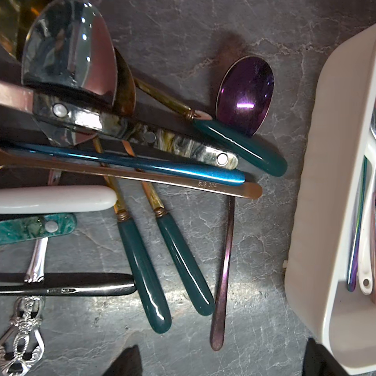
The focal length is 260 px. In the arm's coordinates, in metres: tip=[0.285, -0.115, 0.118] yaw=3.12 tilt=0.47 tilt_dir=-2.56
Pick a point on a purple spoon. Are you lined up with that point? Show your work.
Purple spoon: at (243, 90)
Going straight down, the gripper lands at: (171, 259)
Gap right in the image ≈ 0.048 m
Gap up in the image ≈ 0.103 m
Image right, in the arm's axes = (cos(yaw), sin(yaw)) = (cos(3.12), sin(3.12)) = (-1.000, 0.022)
Image up, in the arm's axes = (-sin(yaw), cos(yaw)) = (-0.022, -1.000)
Move = gap right × image right + gap up × image up = 0.048 × (-1.000, 0.022) + 0.103 × (-0.022, -1.000) = (-0.050, -0.102) m
Goal = tip + move = (0.285, -0.115) + (-0.050, -0.102) = (0.235, -0.217) m
Length of the move = √((-0.050)² + (-0.102)²) = 0.114 m
Lined up (within 0.02 m)? 0.114 ≥ 0.02, so no
